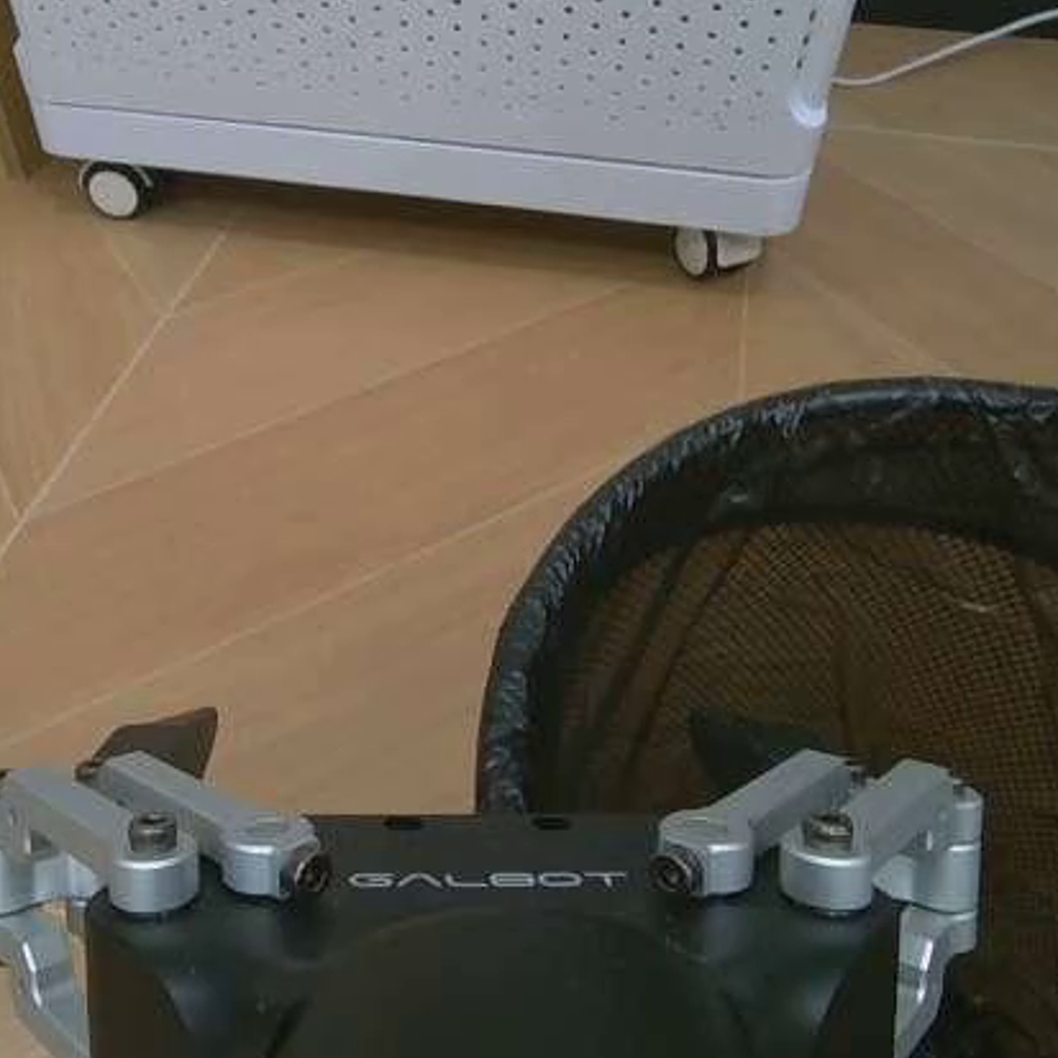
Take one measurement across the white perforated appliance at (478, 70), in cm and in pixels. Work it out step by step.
Actual span ≈ 54.4 cm
Edges: (24, 70), (831, 70)
Span in the image = 831 - 24 = 807 px
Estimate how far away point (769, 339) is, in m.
0.688
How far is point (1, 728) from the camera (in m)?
0.499
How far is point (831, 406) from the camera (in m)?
0.266
